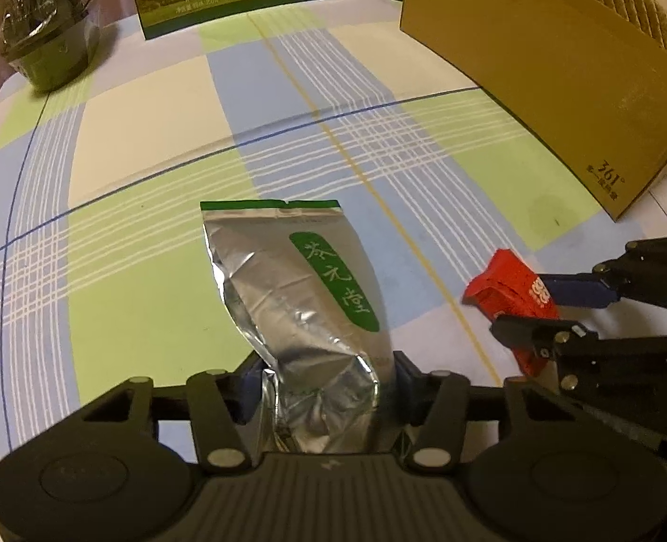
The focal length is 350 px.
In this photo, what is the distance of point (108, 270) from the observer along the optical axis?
0.19 m

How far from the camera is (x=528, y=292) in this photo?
16.9 cm

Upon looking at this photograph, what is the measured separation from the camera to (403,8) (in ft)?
1.10

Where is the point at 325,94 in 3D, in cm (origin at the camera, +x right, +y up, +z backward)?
(-0.6, 15.2, -27.8)

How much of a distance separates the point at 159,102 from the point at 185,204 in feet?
0.47

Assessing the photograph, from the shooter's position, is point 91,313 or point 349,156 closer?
point 91,313

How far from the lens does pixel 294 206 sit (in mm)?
172

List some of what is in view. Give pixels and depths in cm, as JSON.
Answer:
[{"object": "checked tablecloth", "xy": [148, 128], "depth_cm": 25.4}, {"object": "silver foil pouch", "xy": [289, 279], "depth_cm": 13.7}]

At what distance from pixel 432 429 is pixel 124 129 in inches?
12.58

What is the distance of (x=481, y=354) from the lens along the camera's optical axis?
173 millimetres

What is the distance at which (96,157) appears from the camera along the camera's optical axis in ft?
0.78

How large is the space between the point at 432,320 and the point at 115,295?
0.18 meters

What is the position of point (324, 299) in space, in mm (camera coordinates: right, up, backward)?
(-3, -11, -132)

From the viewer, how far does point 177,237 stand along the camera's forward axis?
0.666ft

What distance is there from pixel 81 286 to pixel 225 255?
121mm

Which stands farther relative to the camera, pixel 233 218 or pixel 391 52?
pixel 391 52

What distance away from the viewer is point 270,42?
33.0cm

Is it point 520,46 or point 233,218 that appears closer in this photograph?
point 233,218
